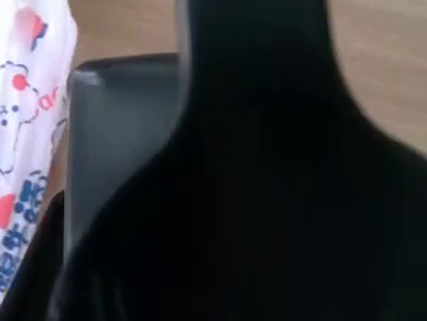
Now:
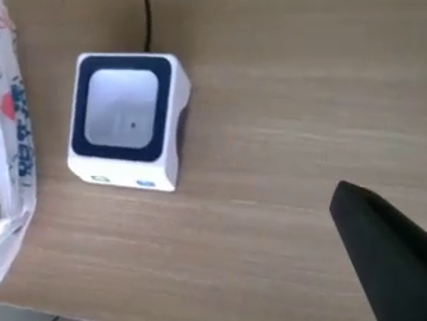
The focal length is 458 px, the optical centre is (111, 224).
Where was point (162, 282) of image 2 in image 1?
out of view
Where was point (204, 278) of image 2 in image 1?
out of view
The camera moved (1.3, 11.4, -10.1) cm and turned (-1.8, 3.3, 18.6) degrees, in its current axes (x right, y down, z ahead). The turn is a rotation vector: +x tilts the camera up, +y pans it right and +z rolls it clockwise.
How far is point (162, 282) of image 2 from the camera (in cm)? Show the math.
In image 1: out of view, so can't triangulate
Depth ≈ 43.6 cm
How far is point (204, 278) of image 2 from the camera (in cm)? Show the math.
In image 1: out of view, so can't triangulate
Depth ≈ 42.6 cm
